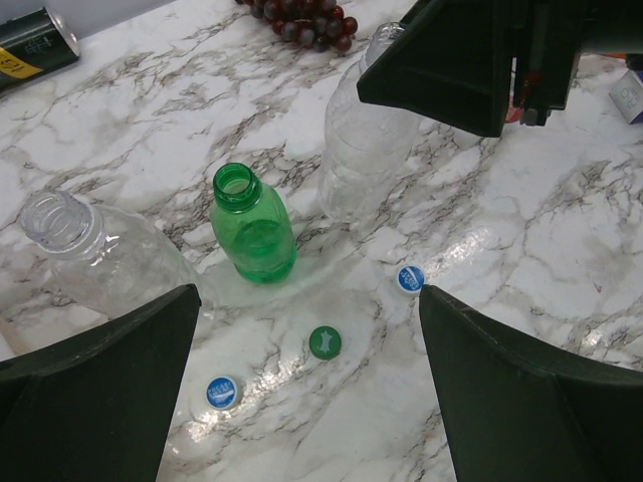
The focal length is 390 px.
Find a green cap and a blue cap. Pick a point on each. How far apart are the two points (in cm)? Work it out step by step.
Green cap: at (325, 341), depth ~ 35.3 cm
Blue cap: at (222, 392), depth ~ 33.7 cm
Offset across the image ~ 9.7 cm
Depth offset = 35.3 - 33.7 = 1.6 cm
Straight-line distance = sqrt(offset across the image**2 + depth offset**2) = sqrt(9.7**2 + 1.6**2) = 9.8 cm
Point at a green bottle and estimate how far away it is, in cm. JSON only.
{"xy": [248, 216], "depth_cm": 26.6}
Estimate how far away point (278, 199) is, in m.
0.31
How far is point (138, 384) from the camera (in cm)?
10.3
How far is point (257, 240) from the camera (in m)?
0.28
